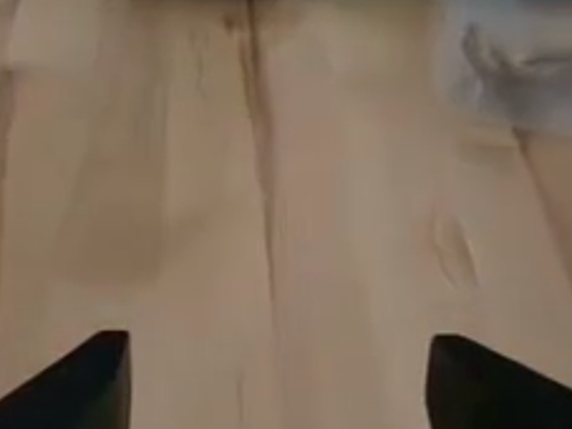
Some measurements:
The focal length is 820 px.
[request] What's the range from the camera to the spot at pixel (485, 230)? A rough figure will do. Say it as you would aloud.
[reply] Thirty-nine centimetres.
[request] Distance of the spot at pixel (354, 177) from the lens? A rough figure will do. Say it as you would aloud.
[reply] Forty-one centimetres.
[request] Quick one: depth of the spot at pixel (165, 46)? A rough figure will do. Say it as you would aloud.
[reply] Forty-seven centimetres.
[request] I'm trying to tell which is farther from the camera, the spot at pixel (280, 215) or the spot at pixel (532, 392).
[reply] The spot at pixel (280, 215).
